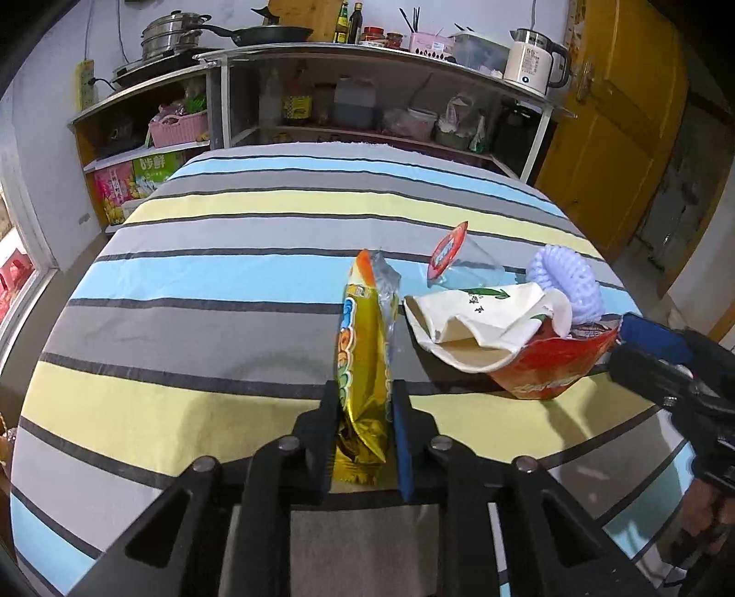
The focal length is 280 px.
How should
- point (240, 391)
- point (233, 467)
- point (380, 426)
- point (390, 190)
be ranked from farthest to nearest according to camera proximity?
point (390, 190) → point (240, 391) → point (380, 426) → point (233, 467)

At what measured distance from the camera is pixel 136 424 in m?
0.095

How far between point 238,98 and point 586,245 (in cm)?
104.0

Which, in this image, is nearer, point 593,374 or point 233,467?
point 233,467

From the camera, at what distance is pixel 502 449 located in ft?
0.378

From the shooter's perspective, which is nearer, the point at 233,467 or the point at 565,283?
the point at 233,467

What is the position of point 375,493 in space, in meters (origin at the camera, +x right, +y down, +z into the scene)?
(0.005, 0.072, 0.098)

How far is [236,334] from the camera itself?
140mm

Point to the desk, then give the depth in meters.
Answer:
[184,331], 0.135 meters

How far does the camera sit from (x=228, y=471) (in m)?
0.066

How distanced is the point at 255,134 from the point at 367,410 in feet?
3.855

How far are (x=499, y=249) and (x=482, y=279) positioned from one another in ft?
0.195

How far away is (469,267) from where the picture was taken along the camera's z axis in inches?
8.08

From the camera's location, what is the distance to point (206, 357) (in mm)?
128

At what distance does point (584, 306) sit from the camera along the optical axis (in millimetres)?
148

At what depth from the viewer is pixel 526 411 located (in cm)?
13.1

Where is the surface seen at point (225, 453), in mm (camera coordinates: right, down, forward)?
(-58, 59, 100)

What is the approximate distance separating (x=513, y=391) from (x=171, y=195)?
346 millimetres
